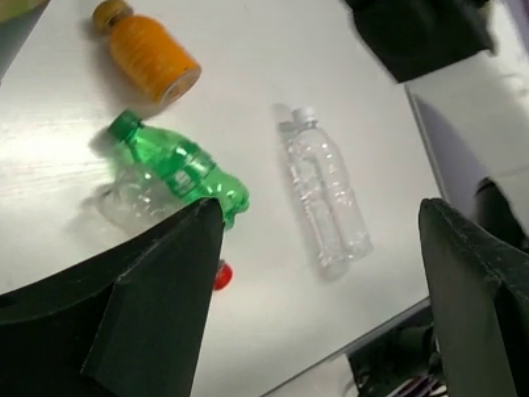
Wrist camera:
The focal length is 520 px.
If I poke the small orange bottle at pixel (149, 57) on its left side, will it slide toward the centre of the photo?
yes
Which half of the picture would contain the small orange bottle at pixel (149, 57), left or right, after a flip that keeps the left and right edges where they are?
left
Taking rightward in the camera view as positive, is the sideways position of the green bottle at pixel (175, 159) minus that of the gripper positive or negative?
negative
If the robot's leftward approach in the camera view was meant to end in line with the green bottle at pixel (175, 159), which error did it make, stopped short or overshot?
stopped short
